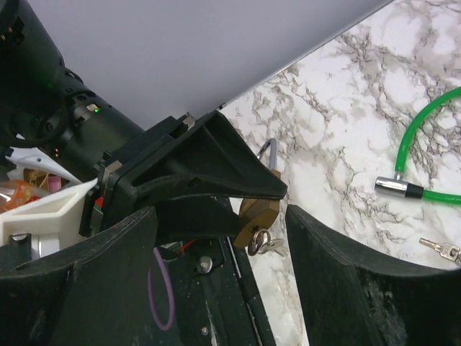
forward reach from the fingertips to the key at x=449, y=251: 0.064 metres
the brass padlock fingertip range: 0.064 metres
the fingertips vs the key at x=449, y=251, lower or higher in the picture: higher
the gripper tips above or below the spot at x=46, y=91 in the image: below
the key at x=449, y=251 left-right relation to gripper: right
